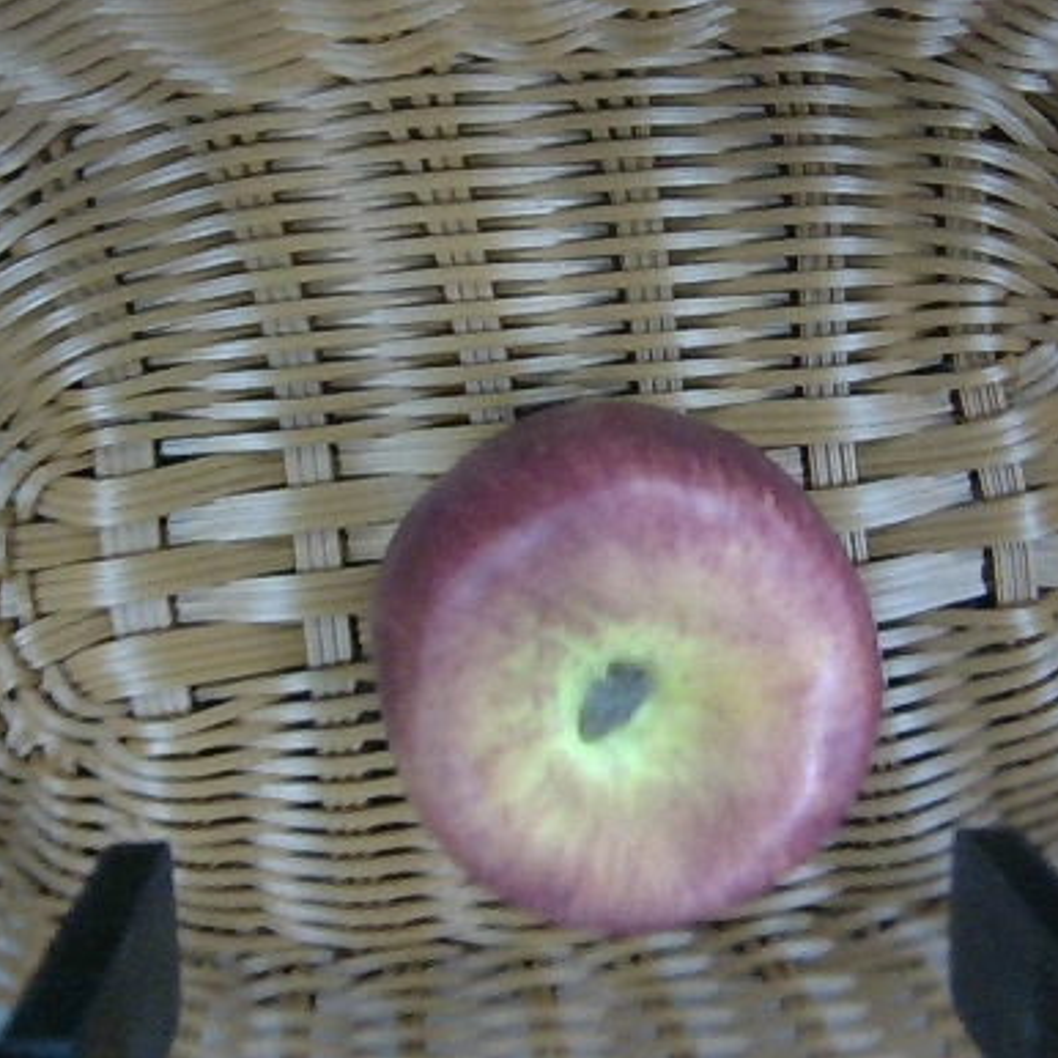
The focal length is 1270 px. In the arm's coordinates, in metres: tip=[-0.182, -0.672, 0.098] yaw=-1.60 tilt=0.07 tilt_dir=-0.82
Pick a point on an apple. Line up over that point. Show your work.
Apple: pixel (629, 659)
Spot straight below the gripper: (545, 829)
Error right in the picture ≈ 0.011 m
Error up in the picture ≈ 0.022 m
Picture right, in the arm's axes = (cos(yaw), sin(yaw)) = (cos(-1.60), sin(-1.60)) = (-0.029, -1.000)
Picture up, in the arm's axes = (-sin(yaw), cos(yaw)) = (1.000, -0.029)
Move = error right × picture right + error up × picture up = 0.011 × (-0.029, -1.000) + 0.022 × (1.000, -0.029) = (0.022, -0.012) m
New position = tip + move = (-0.182, -0.672) + (0.022, -0.012) = (-0.160, -0.684) m
Length of the move = √(0.022² + (-0.012)²) = 0.025 m
Lined up before moving (within 0.02 m)? 0.025 ≥ 0.02, so no
